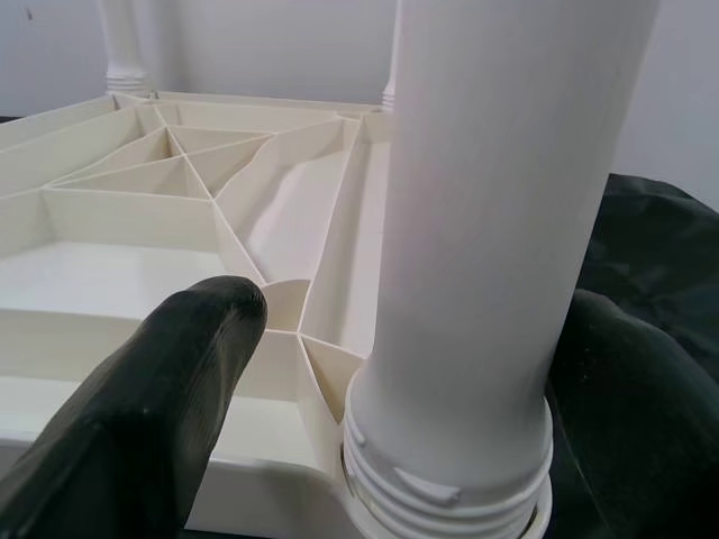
Prompt: Please tell me the depth of the point at (516, 300) as seen from the camera. Answer in a sentence.
Response: The point at (516, 300) appears at a camera distance of 6.8 centimetres.

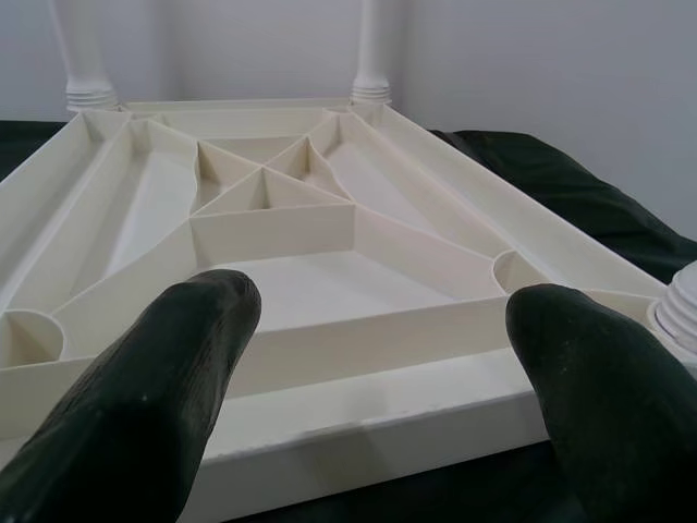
Prompt: Please tell me the depth of the point at (187, 473) as seen from the camera. Answer in a sentence.
Response: The point at (187, 473) appears at a camera distance of 6.8 centimetres.

